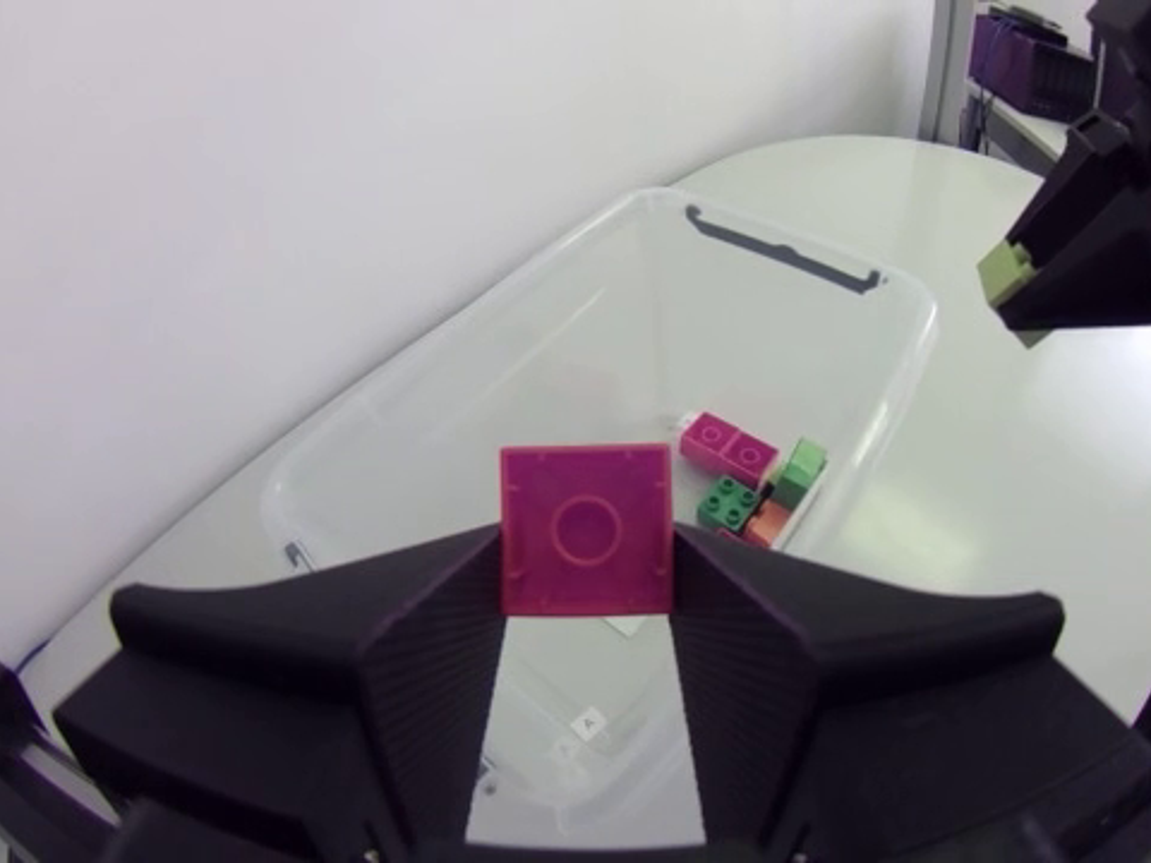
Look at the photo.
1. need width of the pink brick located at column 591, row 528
3.3 cm
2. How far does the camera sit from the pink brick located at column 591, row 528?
10.3 cm
